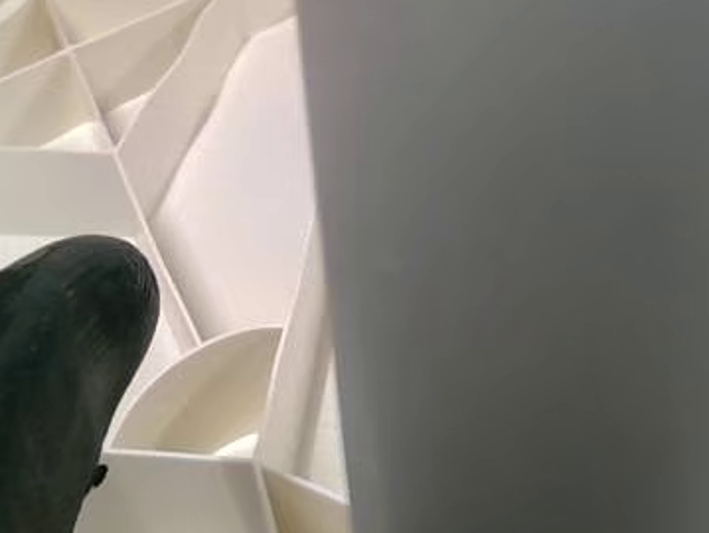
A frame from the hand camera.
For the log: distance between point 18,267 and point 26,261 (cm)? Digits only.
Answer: 0.2
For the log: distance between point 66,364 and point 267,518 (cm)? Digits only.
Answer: 7.0
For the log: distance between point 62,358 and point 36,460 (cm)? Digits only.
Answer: 1.0
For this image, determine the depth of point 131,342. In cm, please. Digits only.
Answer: 8.6
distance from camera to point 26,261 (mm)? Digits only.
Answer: 83
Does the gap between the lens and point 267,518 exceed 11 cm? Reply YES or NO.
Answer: YES.
